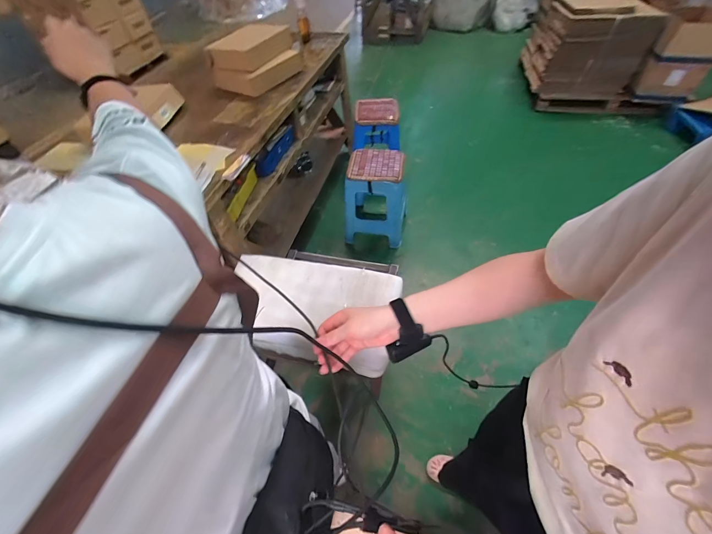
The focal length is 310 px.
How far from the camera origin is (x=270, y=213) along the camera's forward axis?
1.617 m

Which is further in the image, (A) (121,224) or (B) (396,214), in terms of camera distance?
(B) (396,214)

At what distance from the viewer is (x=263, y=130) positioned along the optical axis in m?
1.238

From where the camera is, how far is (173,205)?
26.4 cm

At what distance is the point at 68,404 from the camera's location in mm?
159

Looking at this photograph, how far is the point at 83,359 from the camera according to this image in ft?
0.562

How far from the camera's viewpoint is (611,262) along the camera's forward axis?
11.39 inches

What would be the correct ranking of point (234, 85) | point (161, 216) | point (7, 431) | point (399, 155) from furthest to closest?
point (399, 155) > point (234, 85) > point (161, 216) > point (7, 431)

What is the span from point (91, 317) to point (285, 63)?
164.9 cm

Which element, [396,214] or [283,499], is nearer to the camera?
[283,499]

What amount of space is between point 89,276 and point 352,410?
1313 millimetres

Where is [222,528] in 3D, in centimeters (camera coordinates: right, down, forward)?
(-12.0, 23.6, 28.0)

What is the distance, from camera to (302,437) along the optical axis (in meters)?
0.496

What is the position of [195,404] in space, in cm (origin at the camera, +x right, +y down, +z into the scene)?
(-12.3, 10.5, 23.6)

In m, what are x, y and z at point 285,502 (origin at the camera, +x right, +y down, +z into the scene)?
(-0.091, 0.305, 0.401)

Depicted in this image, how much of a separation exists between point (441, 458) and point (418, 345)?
38.19 inches

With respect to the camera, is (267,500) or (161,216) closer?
(161,216)

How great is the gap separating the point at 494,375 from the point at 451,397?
0.258 m

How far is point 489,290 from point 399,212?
1385mm

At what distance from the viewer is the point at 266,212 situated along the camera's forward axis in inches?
62.95

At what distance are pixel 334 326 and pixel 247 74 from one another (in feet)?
4.593

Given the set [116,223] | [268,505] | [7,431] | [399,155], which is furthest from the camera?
[399,155]

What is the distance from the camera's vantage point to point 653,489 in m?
0.210
